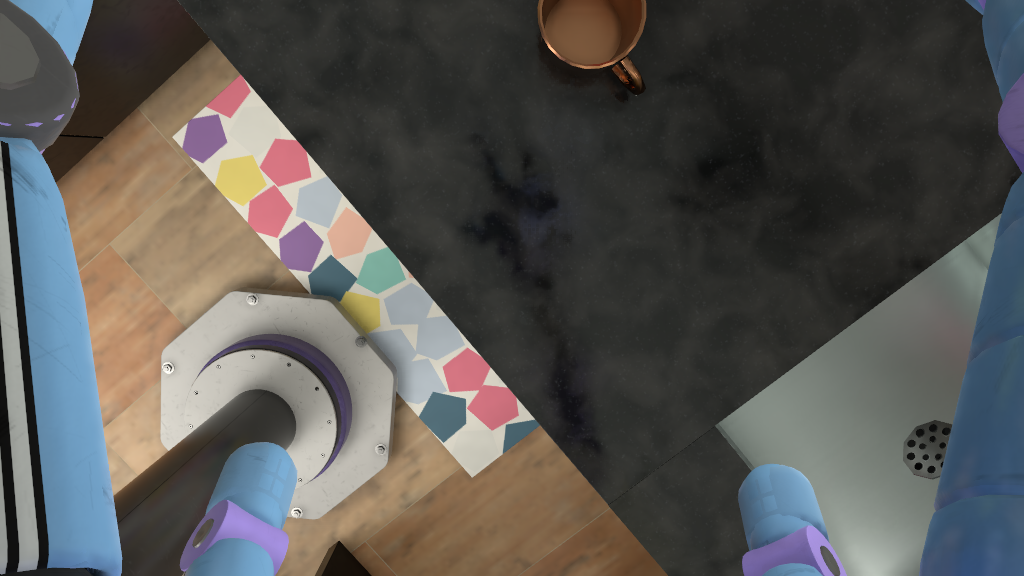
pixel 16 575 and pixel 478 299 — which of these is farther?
pixel 478 299

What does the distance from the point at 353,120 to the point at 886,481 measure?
2.314 ft

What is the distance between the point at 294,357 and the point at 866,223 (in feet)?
3.745

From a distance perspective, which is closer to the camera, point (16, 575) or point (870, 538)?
point (16, 575)

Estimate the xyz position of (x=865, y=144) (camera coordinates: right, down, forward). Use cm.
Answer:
(29.1, -11.8, 59.0)

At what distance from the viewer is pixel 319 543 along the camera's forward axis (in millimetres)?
1665

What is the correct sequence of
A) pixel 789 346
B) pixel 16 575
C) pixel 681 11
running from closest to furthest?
pixel 16 575 → pixel 681 11 → pixel 789 346

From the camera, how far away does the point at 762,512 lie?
20.0cm

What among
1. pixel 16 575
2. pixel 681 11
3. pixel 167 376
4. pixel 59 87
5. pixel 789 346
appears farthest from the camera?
pixel 167 376

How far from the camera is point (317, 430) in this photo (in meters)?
1.468

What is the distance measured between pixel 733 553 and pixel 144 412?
55.50 inches

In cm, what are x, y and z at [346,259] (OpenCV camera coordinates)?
(-35.6, -6.1, 154.1)

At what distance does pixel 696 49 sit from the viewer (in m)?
0.579

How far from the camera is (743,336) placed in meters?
0.620

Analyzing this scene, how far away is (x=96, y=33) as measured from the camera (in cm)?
114.4

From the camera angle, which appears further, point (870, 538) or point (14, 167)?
point (870, 538)

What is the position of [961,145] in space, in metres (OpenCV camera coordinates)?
(0.369, -0.117, 0.588)

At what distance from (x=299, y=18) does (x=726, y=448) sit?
1.690 feet

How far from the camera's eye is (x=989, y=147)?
23.16 inches

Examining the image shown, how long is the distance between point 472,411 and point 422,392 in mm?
119

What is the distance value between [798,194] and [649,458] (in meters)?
0.261

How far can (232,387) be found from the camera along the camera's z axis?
1.456 metres

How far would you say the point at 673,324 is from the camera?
24.38 inches
